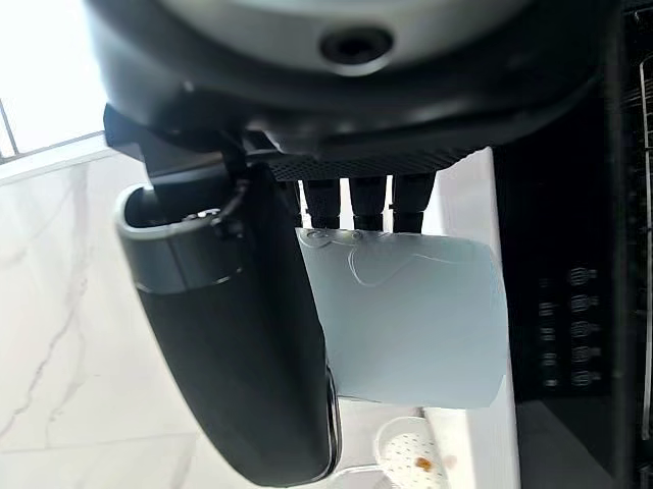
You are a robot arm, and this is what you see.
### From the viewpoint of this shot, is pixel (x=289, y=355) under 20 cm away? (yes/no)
Yes

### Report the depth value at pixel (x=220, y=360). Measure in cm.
6.6 cm

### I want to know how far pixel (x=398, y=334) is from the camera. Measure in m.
0.113 m

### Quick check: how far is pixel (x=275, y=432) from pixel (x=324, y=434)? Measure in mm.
16 mm

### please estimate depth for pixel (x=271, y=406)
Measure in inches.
2.9 in

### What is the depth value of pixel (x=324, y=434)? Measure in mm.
87 mm

